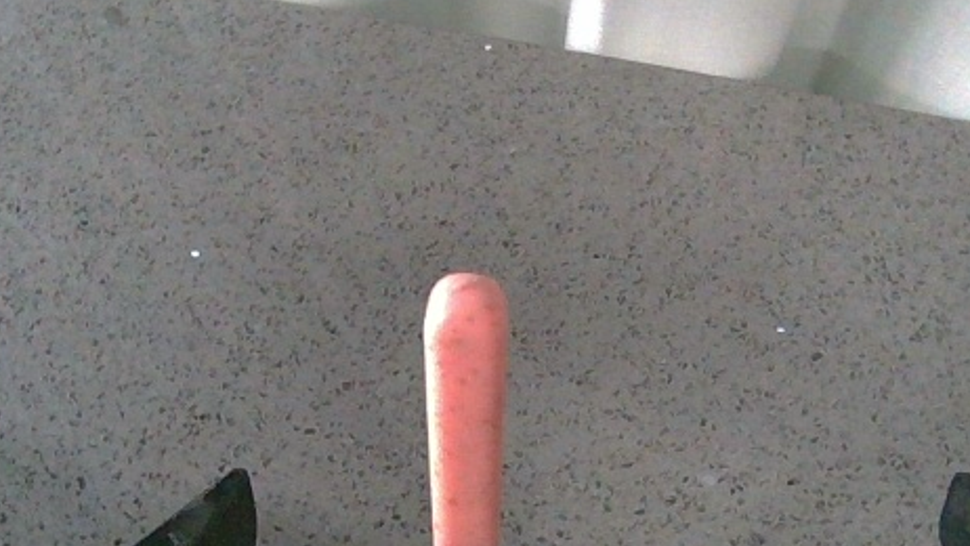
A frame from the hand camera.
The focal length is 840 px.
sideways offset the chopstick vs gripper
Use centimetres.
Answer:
Left: 1.2 centimeters.
